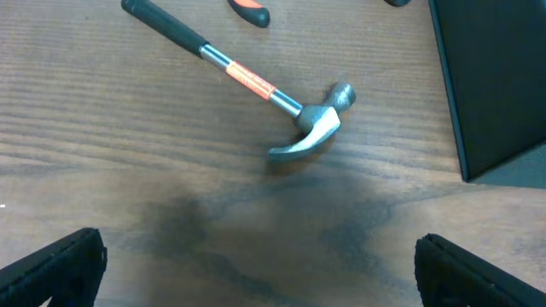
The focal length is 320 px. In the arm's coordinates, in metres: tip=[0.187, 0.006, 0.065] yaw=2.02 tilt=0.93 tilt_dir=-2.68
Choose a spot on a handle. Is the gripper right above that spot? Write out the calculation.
Handle: at (138, 6)
Going straight down, the gripper lands at: (261, 271)
Error right in the image ≈ -0.091 m
Error up in the image ≈ 0.176 m
Image right, in the arm's axes = (cos(yaw), sin(yaw)) = (cos(2.02), sin(2.02)) = (-0.434, 0.901)
Image up, in the arm's axes = (-sin(yaw), cos(yaw)) = (-0.901, -0.434)
Move = error right × image right + error up × image up = -0.091 × (-0.434, 0.901) + 0.176 × (-0.901, -0.434) = (-0.119, -0.158) m
Goal = tip + move = (0.187, 0.006) + (-0.119, -0.158) = (0.068, -0.152) m
Length of the move = √((-0.119)² + (-0.158)²) = 0.198 m
Lined up (within 0.02 m)? 0.198 ≥ 0.02, so no
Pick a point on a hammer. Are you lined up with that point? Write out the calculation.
Hammer: at (315, 116)
Going straight down, the gripper lands at: (261, 271)
Error right in the image ≈ 0.031 m
Error up in the image ≈ 0.080 m
Image right, in the arm's axes = (cos(yaw), sin(yaw)) = (cos(2.02), sin(2.02)) = (-0.434, 0.901)
Image up, in the arm's axes = (-sin(yaw), cos(yaw)) = (-0.901, -0.434)
Move = error right × image right + error up × image up = 0.031 × (-0.434, 0.901) + 0.080 × (-0.901, -0.434) = (-0.086, -0.007) m
Goal = tip + move = (0.187, 0.006) + (-0.086, -0.007) = (0.101, -0.001) m
Length of the move = √((-0.086)² + (-0.007)²) = 0.086 m
Lined up (within 0.02 m)? 0.086 ≥ 0.02, so no
